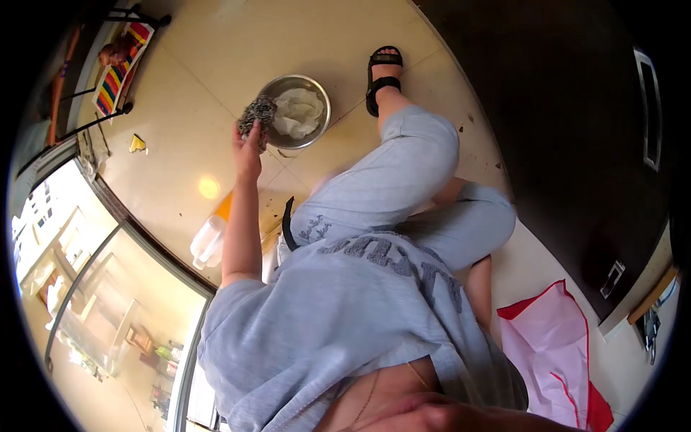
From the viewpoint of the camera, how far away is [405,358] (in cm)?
14.5

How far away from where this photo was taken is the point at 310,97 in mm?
579

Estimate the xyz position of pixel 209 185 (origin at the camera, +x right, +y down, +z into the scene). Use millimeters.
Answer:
(-584, -142, 773)

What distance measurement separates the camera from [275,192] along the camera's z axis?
2.544 feet

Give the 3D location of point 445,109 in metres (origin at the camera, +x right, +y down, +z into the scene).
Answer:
(0.336, -0.390, 0.656)

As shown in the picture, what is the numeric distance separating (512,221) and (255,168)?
0.54 m

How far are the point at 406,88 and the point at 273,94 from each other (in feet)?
1.39

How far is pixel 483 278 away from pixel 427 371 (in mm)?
360

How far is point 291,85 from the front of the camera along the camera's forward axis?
0.56 m

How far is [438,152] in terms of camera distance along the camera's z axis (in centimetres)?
28.7

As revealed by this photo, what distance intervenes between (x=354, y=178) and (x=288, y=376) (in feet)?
1.01

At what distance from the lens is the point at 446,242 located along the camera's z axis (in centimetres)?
44.3

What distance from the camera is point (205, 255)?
540mm

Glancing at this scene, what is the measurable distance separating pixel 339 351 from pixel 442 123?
32.7 centimetres

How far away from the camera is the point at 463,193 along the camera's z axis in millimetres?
457

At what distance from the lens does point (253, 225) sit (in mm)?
374

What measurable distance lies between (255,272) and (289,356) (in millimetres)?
246

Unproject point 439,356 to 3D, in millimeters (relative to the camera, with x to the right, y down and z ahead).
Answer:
(78, 118, 154)
